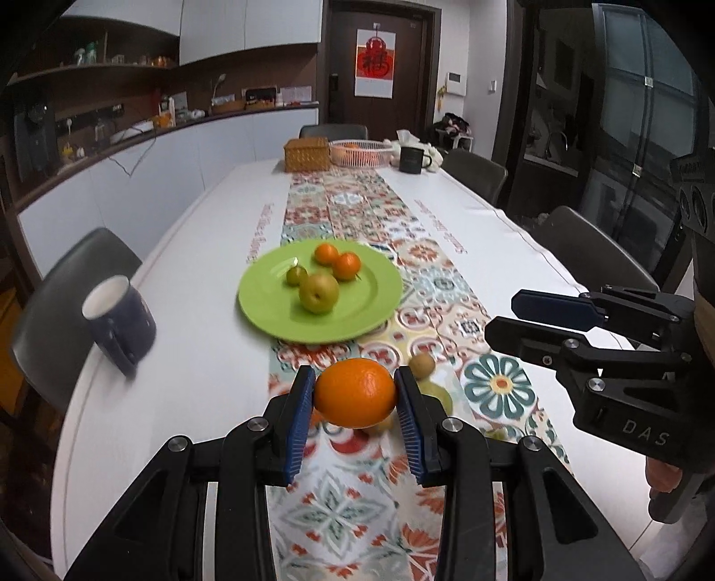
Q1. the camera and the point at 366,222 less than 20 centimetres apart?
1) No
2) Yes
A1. 1) No

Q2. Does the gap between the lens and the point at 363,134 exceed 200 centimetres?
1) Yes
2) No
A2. 2) No

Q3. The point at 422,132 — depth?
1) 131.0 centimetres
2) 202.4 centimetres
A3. 2) 202.4 centimetres

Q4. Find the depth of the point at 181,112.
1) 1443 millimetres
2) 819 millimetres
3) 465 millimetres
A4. 1) 1443 millimetres

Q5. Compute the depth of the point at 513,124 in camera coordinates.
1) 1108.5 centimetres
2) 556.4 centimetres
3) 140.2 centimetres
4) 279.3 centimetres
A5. 3) 140.2 centimetres

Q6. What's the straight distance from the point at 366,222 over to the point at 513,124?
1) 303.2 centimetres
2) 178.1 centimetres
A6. 2) 178.1 centimetres

